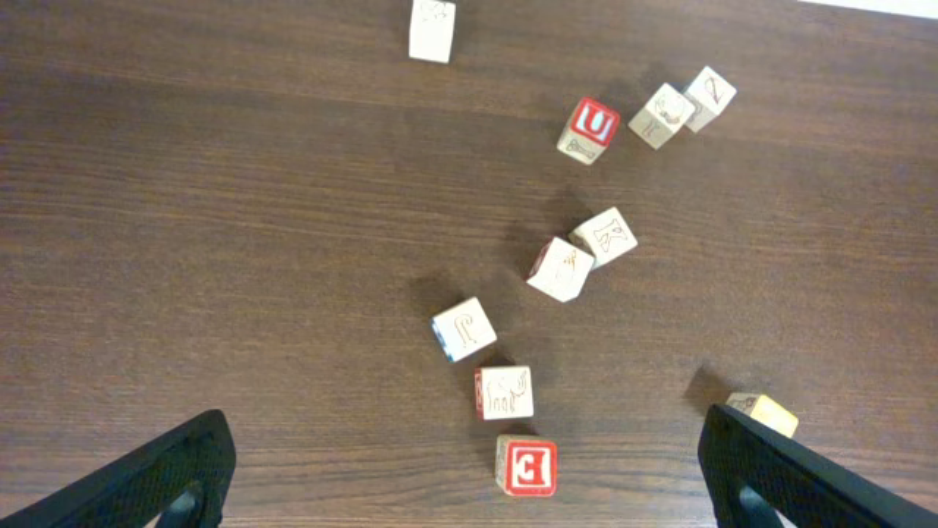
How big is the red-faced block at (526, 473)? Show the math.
Actual size: about 3.4 cm
Edges: (526, 436), (526, 496)
Size in pixels = 496 - 436 = 60 px
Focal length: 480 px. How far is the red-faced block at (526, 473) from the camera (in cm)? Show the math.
Depth = focal length * actual size / size in pixels = 480 * 3.4 / 60 = 27.2 cm
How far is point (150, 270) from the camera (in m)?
0.304
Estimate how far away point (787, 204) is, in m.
0.383
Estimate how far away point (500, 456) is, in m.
0.300
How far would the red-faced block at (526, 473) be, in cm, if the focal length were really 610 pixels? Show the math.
Depth = focal length * actual size / size in pixels = 610 * 3.4 / 60 = 34.6 cm
